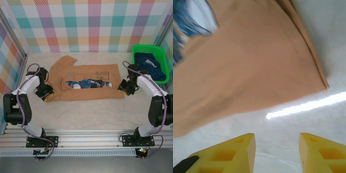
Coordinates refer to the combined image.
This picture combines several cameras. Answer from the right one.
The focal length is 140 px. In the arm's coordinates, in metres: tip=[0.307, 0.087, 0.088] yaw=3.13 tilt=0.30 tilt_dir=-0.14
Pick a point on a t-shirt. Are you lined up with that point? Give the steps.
T-shirt: at (243, 65)
Spot straight below the gripper: (296, 91)
Offset right in the image ≈ -0.062 m
Offset up in the image ≈ 0.026 m
Image right, in the arm's axes = (cos(yaw), sin(yaw)) = (cos(3.13), sin(3.13)) = (-1.000, 0.012)
Image up, in the arm's axes = (-sin(yaw), cos(yaw)) = (-0.012, -1.000)
Move = offset right × image right + offset up × image up = -0.062 × (-1.000, 0.012) + 0.026 × (-0.012, -1.000) = (0.062, -0.027) m
New position = tip + move = (0.307, 0.087) + (0.062, -0.027) = (0.369, 0.060) m
Distance to move = √(0.062² + (-0.027)²) = 0.068 m
Lined up (within 0.02 m)? 0.068 ≥ 0.02, so no
